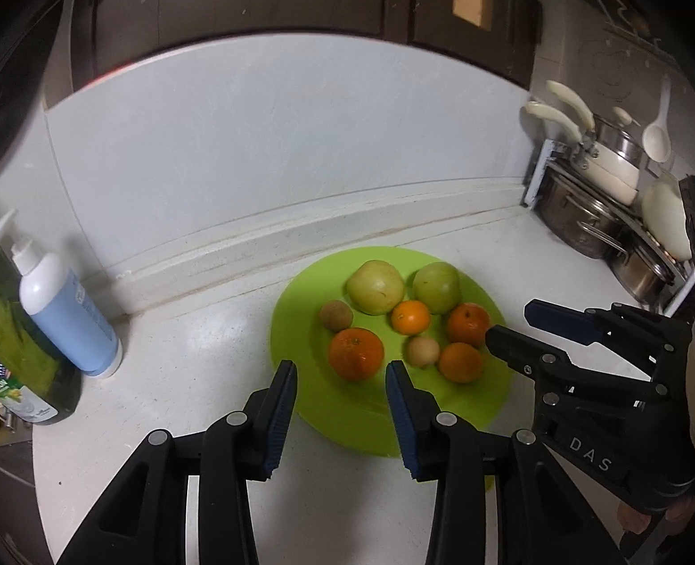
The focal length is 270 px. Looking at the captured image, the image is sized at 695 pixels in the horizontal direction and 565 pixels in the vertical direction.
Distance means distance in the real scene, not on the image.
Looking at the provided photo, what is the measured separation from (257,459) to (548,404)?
0.100 m

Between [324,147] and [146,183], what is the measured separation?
18.1 cm

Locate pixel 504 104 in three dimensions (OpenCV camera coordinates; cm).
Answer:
(25.2, -28.9, 31.6)

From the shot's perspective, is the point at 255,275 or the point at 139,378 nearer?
the point at 139,378

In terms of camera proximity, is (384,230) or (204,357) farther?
(384,230)

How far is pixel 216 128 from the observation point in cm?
19.5

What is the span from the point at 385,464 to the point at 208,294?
241 mm

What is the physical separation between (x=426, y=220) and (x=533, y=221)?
272mm

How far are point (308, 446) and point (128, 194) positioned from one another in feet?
0.877

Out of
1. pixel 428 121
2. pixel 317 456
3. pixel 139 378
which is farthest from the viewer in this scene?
pixel 428 121

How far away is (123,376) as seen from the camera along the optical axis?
190 millimetres

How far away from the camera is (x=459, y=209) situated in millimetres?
410

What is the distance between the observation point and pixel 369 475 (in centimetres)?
15.8

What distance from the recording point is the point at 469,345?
0.204 m

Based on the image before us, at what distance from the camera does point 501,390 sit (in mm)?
187

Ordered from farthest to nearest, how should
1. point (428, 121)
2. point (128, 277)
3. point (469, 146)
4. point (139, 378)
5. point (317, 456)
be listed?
point (469, 146), point (428, 121), point (128, 277), point (139, 378), point (317, 456)

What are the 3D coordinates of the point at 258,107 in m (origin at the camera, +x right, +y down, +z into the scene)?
(-0.078, -0.159, 0.202)

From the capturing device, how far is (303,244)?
0.312m

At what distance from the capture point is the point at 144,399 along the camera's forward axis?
0.178m

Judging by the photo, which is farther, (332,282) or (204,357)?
(332,282)

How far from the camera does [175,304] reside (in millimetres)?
259

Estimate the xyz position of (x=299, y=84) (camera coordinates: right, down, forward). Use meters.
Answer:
(-0.043, -0.184, 0.203)

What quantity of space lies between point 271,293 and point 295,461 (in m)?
0.169
